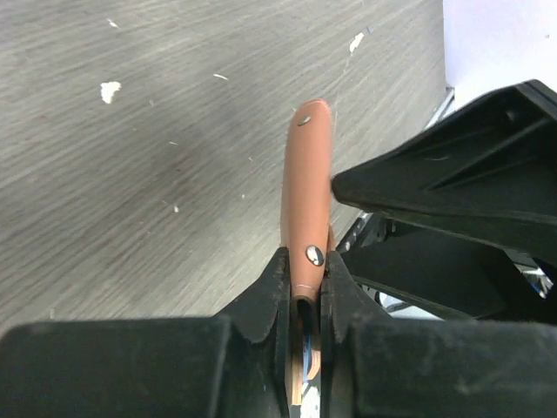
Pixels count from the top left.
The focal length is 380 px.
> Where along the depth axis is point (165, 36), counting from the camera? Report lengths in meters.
0.181 m
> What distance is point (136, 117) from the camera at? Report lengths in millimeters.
175 mm
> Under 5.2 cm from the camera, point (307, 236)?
no
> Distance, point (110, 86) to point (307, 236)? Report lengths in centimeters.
10.9 cm
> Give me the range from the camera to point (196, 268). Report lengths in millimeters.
213 mm
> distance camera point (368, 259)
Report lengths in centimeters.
18.1 cm
